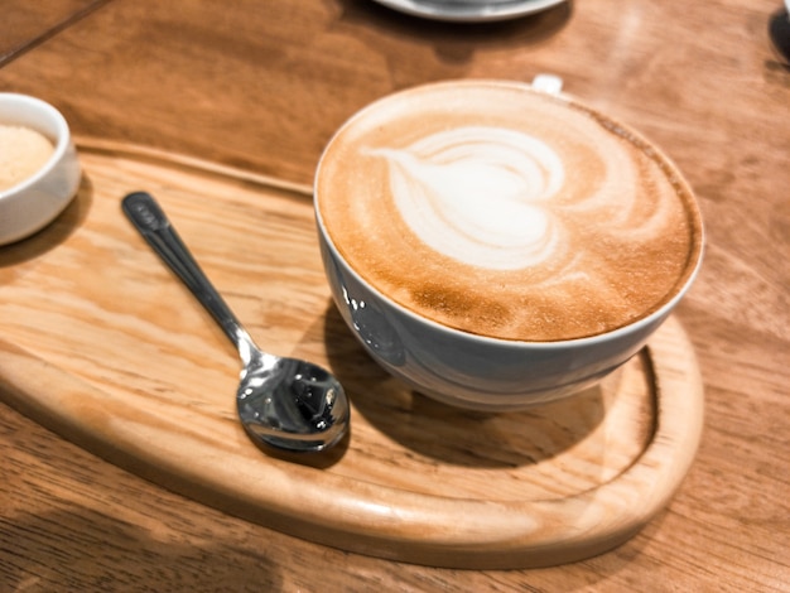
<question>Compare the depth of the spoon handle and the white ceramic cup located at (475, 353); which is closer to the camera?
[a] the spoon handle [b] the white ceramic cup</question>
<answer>[b] the white ceramic cup</answer>
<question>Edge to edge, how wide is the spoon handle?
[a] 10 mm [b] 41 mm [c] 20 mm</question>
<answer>[a] 10 mm</answer>
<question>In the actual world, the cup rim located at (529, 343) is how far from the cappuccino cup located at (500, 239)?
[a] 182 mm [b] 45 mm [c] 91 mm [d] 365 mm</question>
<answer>[b] 45 mm</answer>
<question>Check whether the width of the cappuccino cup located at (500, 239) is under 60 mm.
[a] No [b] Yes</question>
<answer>[a] No</answer>
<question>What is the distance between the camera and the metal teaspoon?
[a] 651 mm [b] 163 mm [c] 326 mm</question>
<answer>[c] 326 mm</answer>
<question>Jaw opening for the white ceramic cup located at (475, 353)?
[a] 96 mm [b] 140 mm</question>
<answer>[a] 96 mm</answer>
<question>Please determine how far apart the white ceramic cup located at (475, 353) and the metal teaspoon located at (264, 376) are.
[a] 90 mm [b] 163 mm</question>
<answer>[a] 90 mm</answer>
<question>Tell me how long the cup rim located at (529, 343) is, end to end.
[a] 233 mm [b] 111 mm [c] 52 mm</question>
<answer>[b] 111 mm</answer>
